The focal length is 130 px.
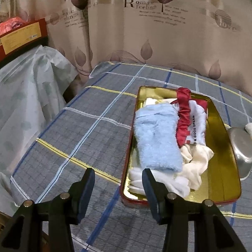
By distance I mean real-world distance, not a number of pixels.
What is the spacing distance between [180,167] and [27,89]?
0.710 metres

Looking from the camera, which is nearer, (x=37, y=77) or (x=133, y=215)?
(x=133, y=215)

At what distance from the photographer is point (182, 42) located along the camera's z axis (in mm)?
375

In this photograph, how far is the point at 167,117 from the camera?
0.190 meters

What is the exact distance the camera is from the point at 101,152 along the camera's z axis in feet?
0.721

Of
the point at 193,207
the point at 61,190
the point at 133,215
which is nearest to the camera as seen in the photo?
the point at 193,207

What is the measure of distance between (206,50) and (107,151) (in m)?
0.493

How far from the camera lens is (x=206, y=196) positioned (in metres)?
0.157

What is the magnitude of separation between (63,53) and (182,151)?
75.8 centimetres

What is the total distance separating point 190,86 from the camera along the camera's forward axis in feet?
1.242

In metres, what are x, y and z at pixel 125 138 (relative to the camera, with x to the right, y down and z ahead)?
(-0.001, 0.023, 0.242)

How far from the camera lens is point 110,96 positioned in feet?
1.110

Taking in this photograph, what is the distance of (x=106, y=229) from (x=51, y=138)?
209mm

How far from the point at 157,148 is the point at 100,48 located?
482mm

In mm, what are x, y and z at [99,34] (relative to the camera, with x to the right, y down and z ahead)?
(-98, -361, 405)

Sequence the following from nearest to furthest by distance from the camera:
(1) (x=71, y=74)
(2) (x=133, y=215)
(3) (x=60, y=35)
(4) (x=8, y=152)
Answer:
1. (2) (x=133, y=215)
2. (4) (x=8, y=152)
3. (3) (x=60, y=35)
4. (1) (x=71, y=74)

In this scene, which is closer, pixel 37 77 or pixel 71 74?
pixel 37 77

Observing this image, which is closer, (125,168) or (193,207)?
(193,207)

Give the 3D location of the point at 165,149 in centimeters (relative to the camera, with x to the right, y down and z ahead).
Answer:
(5.1, 2.9, 15.9)

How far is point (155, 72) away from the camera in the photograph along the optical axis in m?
0.438

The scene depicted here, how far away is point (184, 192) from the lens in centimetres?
13.4

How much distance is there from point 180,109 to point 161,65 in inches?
14.05

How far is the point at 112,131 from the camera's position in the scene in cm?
25.2
